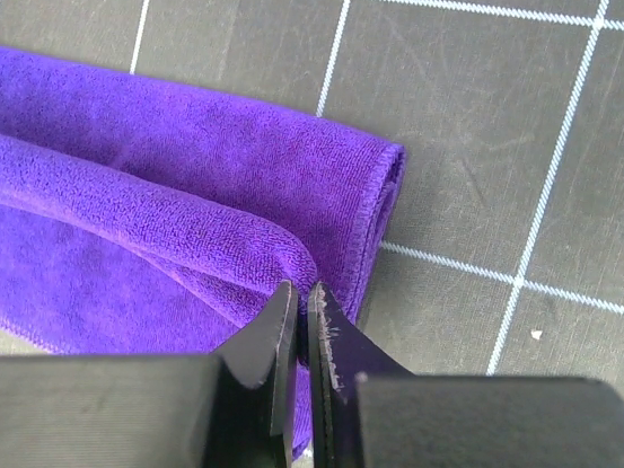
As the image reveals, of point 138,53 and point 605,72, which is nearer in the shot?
point 605,72

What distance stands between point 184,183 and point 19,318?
0.457 feet

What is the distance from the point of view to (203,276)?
168 millimetres

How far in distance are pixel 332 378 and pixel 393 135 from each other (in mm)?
148

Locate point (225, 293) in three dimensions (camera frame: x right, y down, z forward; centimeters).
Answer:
(-3.3, 2.3, 16.8)

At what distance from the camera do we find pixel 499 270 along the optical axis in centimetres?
18.8

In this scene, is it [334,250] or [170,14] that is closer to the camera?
[334,250]

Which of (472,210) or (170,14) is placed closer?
(472,210)

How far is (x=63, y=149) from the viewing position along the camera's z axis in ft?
0.777

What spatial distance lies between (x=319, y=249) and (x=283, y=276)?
0.033 meters

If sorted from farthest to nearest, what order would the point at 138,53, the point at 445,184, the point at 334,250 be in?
the point at 138,53
the point at 445,184
the point at 334,250

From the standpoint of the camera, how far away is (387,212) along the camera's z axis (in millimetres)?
189

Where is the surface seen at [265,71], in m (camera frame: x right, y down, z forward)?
(-0.023, -0.079, 0.218)

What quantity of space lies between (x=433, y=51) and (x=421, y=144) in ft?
0.135

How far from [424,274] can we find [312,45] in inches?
4.71

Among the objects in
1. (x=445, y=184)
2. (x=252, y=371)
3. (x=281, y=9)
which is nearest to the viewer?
(x=252, y=371)

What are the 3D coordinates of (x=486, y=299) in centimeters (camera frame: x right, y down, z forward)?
(7.6, 2.8, 19.0)

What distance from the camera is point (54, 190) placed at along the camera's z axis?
171 millimetres

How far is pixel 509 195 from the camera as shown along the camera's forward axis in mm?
187

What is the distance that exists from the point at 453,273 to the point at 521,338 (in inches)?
1.55

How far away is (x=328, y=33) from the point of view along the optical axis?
8.21 inches

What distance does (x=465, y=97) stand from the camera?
0.192m

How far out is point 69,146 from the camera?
0.772 ft
